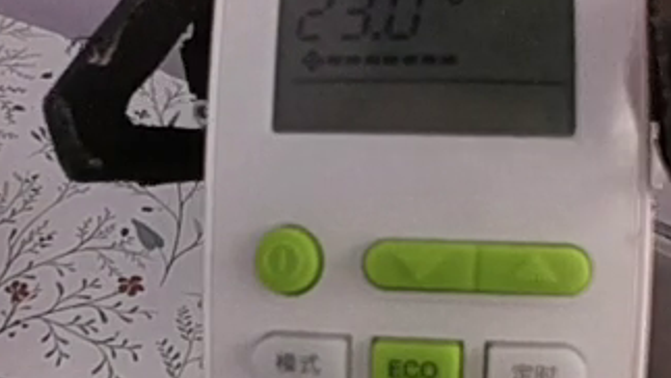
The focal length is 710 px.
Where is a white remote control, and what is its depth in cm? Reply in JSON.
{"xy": [428, 258], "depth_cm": 8.1}
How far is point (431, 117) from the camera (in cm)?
8.1
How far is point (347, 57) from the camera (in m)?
0.08
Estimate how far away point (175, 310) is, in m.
0.44
